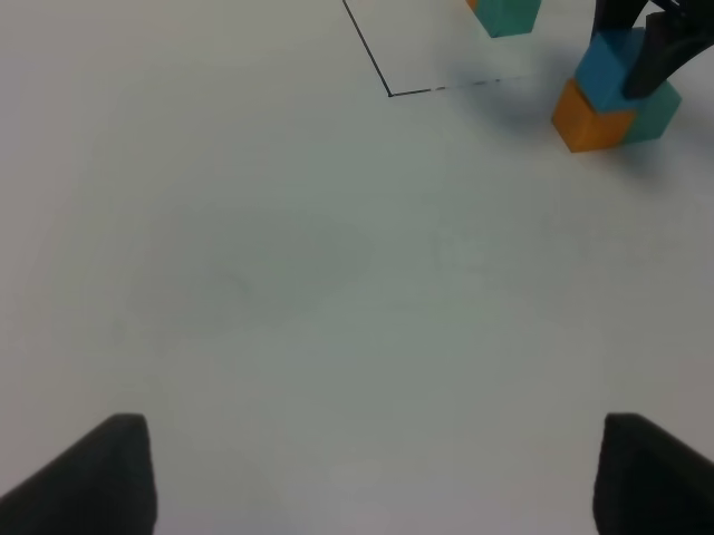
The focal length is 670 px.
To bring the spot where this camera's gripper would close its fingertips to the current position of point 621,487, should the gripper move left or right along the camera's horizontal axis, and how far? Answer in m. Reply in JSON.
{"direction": "right", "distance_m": 0.032}

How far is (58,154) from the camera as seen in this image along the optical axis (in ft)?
1.491

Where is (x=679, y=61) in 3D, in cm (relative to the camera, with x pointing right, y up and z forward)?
(19.3, 12.8, 41.6)

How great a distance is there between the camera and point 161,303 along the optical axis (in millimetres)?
384

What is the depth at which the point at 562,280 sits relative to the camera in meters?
0.422

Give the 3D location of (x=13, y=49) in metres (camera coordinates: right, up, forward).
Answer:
(-0.269, 0.171, 0.525)

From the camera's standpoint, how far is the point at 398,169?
47.5 cm

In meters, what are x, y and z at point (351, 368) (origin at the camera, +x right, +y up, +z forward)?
(-0.006, -0.053, 0.367)

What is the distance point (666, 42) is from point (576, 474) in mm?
371

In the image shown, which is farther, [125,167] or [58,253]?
[125,167]

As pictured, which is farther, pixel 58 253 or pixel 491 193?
pixel 491 193

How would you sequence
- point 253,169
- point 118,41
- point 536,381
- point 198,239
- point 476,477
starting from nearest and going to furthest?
1. point 476,477
2. point 536,381
3. point 198,239
4. point 253,169
5. point 118,41

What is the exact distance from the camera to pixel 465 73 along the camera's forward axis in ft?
1.832

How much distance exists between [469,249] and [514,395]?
0.106 metres

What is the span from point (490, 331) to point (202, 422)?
0.167 meters

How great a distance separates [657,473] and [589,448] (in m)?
0.011

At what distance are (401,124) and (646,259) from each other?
0.198m

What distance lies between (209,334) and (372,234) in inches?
4.86

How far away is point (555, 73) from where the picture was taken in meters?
0.568

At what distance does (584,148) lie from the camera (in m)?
0.501

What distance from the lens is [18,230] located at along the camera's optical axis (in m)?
0.410

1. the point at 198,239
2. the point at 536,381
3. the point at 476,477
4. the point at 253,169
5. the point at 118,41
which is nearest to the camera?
the point at 476,477

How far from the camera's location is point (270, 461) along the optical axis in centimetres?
32.9

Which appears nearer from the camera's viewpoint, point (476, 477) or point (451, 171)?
point (476, 477)

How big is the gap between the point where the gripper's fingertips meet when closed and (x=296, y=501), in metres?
0.212

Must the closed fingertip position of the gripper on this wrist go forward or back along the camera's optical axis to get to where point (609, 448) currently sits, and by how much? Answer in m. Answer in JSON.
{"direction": "back", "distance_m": 0.019}

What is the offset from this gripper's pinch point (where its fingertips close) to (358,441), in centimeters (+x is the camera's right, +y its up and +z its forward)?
(-0.6, -5.5, 21.6)
